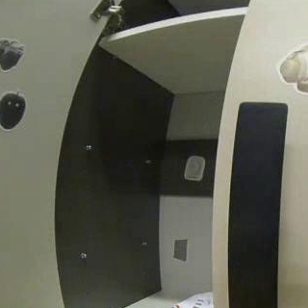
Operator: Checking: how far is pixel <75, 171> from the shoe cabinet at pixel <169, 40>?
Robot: 17.5 cm
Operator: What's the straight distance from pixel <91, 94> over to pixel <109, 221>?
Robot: 16.7 cm
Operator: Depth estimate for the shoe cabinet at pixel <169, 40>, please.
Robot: 31.4 cm
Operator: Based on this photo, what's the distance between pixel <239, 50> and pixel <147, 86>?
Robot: 29.1 cm
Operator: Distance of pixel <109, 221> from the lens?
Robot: 37.9 cm
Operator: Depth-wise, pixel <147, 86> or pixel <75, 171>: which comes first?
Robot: pixel <75, 171>
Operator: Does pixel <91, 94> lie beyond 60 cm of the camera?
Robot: no
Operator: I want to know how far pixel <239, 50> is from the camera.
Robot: 16.0 cm
